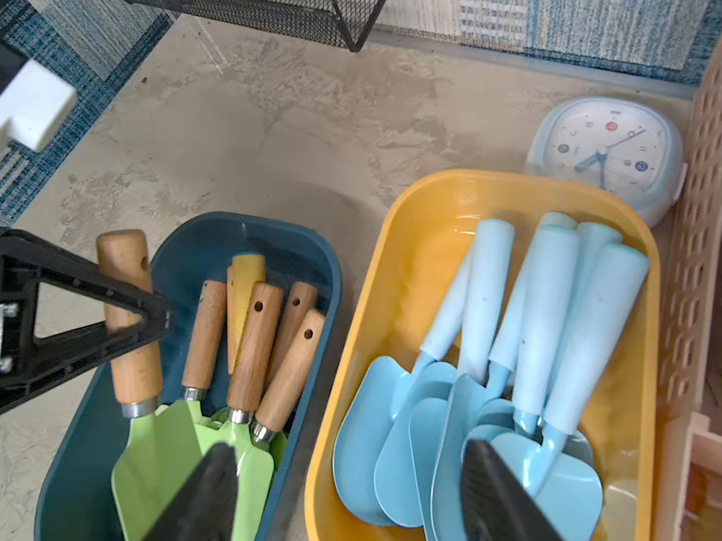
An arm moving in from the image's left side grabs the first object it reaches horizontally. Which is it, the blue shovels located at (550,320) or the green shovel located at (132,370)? the green shovel
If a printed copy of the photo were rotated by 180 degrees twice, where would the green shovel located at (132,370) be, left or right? left
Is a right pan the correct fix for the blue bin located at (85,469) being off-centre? no
